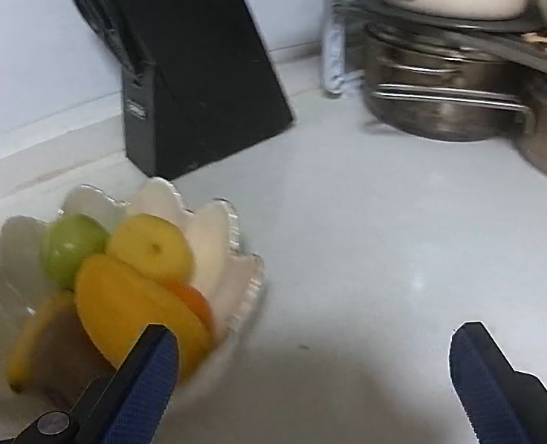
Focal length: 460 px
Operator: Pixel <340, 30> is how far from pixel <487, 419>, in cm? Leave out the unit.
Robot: 50.0
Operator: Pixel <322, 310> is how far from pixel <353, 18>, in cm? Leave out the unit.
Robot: 35.5
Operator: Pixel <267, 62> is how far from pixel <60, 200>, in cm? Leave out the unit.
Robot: 24.9
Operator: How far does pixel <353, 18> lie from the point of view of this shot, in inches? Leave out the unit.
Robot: 19.2
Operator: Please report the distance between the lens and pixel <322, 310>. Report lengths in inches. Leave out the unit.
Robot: 11.7
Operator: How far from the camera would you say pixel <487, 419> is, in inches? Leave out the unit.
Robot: 3.2
